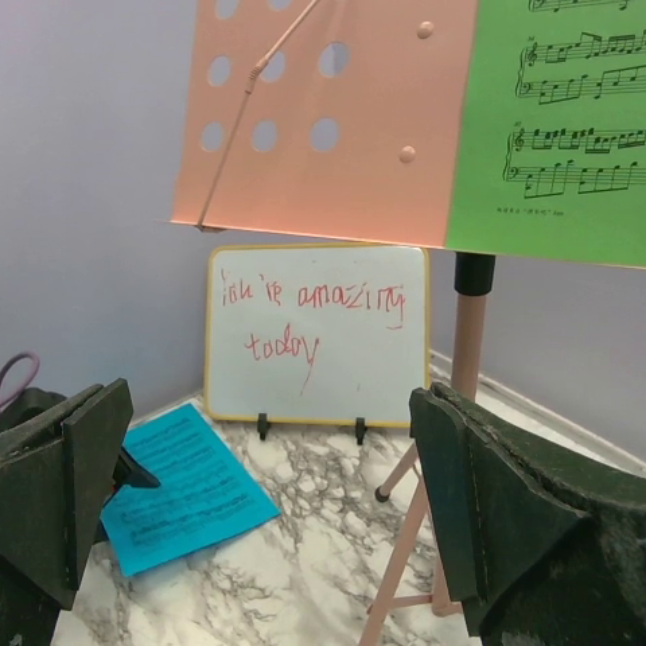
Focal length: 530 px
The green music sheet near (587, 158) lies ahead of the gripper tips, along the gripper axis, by 13.1 cm.
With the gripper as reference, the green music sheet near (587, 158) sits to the right.
